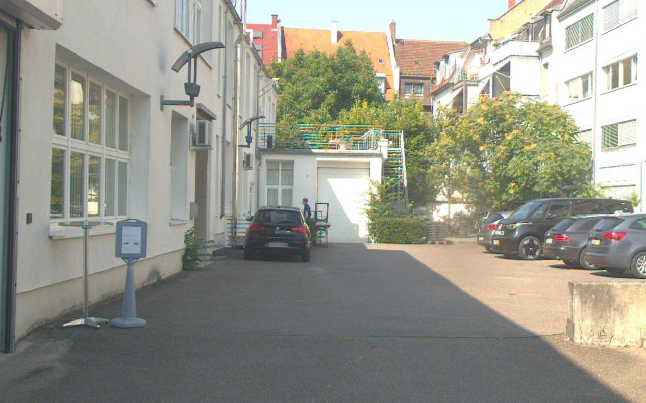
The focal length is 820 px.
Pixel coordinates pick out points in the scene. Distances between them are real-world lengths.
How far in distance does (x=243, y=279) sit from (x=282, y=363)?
8.60 m

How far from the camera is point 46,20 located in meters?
8.40

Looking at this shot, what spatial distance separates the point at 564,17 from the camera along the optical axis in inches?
1910

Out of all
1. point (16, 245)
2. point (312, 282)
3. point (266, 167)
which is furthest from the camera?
point (266, 167)

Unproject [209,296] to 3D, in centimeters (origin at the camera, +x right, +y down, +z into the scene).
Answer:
(-177, 142, 1307)

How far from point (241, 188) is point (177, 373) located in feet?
81.1

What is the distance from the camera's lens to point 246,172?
34.8 m

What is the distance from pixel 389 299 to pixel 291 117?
53128 mm

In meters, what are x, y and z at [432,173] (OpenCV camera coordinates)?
(5.87, -1.42, 43.93)

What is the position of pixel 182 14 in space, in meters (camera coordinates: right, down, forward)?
(-3.08, -3.94, 18.27)

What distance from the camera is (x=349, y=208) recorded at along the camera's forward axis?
38.5 meters

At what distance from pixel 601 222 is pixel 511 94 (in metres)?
26.3

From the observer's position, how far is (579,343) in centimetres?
880

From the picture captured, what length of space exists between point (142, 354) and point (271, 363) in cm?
134

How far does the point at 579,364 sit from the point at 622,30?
36.9 m

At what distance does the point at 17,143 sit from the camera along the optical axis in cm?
846

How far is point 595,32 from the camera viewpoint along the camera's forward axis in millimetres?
44066

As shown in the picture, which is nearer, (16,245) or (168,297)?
(16,245)

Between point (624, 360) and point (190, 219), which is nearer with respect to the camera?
point (624, 360)

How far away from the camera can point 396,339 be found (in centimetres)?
888

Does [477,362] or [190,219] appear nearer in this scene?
[477,362]

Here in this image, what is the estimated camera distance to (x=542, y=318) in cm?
1126

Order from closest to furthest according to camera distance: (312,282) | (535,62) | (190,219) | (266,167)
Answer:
(312,282) → (190,219) → (266,167) → (535,62)
